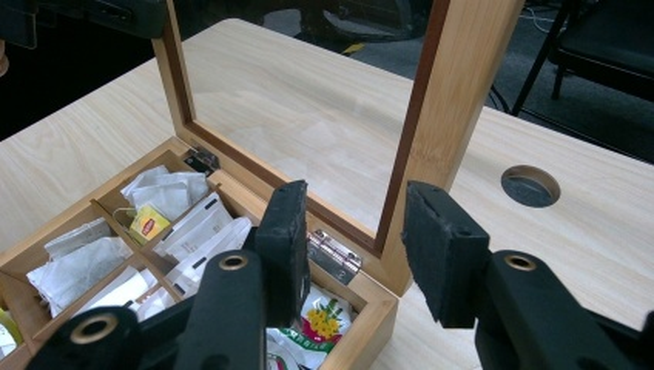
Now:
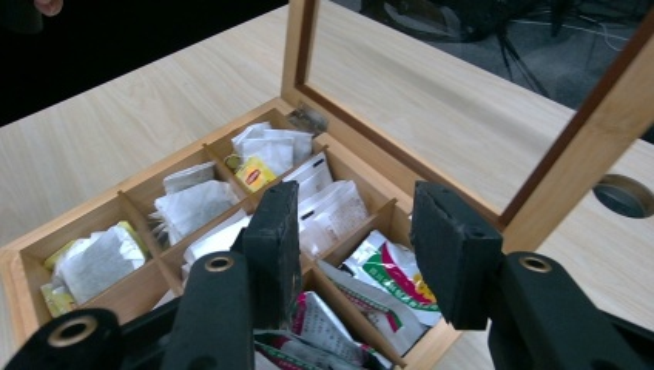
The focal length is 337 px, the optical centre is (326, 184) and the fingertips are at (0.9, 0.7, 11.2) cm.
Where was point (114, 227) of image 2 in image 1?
out of view
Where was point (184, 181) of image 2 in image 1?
[72, 243]
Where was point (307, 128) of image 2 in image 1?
[203, 167]
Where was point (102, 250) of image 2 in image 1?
out of view
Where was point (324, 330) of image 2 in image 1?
out of view
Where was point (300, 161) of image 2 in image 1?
[194, 203]
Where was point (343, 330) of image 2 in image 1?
out of view
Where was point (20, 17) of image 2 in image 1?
out of view
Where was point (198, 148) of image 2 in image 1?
[85, 205]
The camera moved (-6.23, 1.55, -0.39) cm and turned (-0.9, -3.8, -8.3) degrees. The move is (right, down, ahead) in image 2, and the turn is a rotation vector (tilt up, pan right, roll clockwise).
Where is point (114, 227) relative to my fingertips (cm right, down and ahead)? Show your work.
Same point in image 1: out of view, so can't triangulate
Depth ~ 21.8 cm
Right of the camera = (x - centre x) * depth / focal length = (114 - 326) * 21.8 / 337 = -13.7 cm
Down from the camera = (y - centre y) * depth / focal length = (227 - 184) * 21.8 / 337 = 2.8 cm
From the fingertips = (right, down, depth) - fingertips = (-13.7, 2.8, 21.8) - (0.9, 0.7, 11.2) = (-14.6, 2.1, 10.6) cm
Between the fingers? no
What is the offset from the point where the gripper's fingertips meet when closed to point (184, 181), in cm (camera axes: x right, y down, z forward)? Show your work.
Same point in image 1: (72, 243)
Lens distortion: small
With the camera's turn undone = (72, 243) rotated by (0.9, 3.8, 8.3) degrees = (101, 201)
Disparity in x = 101 - 184 = -83 px
Pixels from centre = 101 - 326 = -225 px
Depth = (focal length * move right - pixels from centre * move ahead) / disparity = (337 * (-6.23) - (-225) * (-0.39)) / (-83) = (-2099.51 - 87.75) / (-83) = -2187.26 / (-83) = 26.4 cm
Right of the camera = (x - centre x) * depth / focal length = (184 - 326) * 26.4 / 337 = -11.1 cm
Down from the camera = (y - centre y) * depth / focal length = (181 - 184) * 26.4 / 337 = -0.2 cm
From the fingertips = (right, down, depth) - fingertips = (-11.1, -0.2, 26.4) - (0.9, 0.7, 11.2) = (-12.0, -0.9, 15.2) cm
Between the fingers? no
